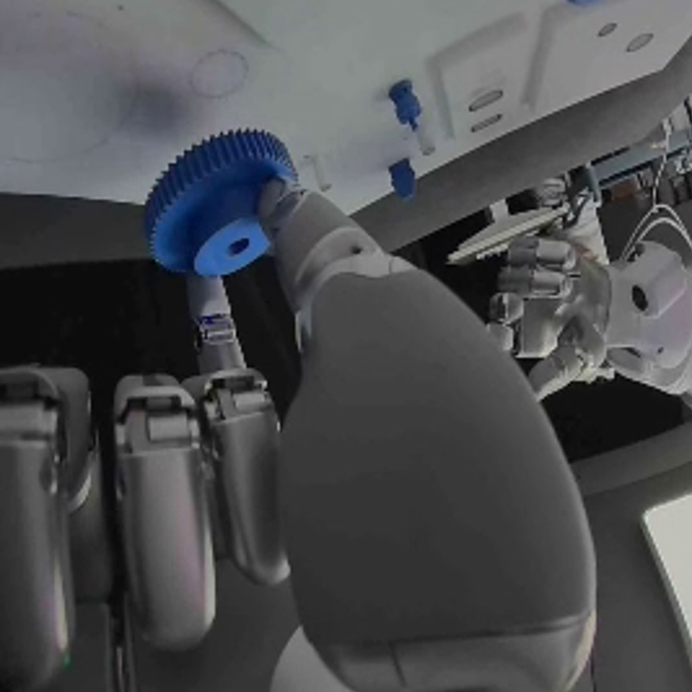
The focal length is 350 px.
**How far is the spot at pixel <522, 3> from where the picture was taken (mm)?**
Roughly 122 mm

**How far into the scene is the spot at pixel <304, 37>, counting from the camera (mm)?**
Roughly 109 mm

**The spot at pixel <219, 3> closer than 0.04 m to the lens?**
Nope

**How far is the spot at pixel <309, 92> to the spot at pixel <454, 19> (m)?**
Roughly 0.07 m

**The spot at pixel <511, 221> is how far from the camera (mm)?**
Roughly 1466 mm

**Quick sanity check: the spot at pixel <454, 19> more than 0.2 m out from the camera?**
Nope

